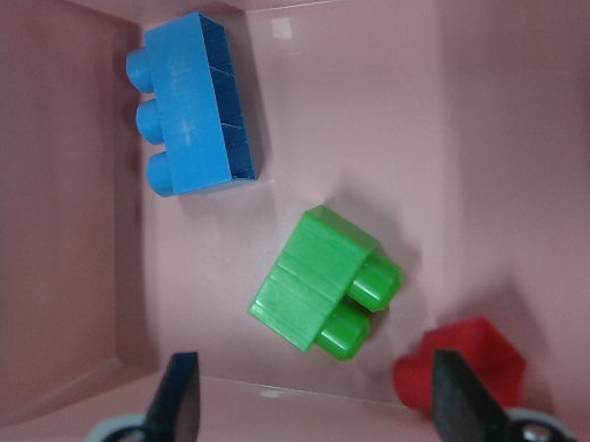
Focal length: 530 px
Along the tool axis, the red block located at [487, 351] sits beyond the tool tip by 0.07m.
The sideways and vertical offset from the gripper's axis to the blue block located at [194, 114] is 0.06m left and 0.08m up.
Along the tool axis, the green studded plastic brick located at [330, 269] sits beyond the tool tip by 0.10m.
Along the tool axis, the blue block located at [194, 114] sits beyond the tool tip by 0.14m.
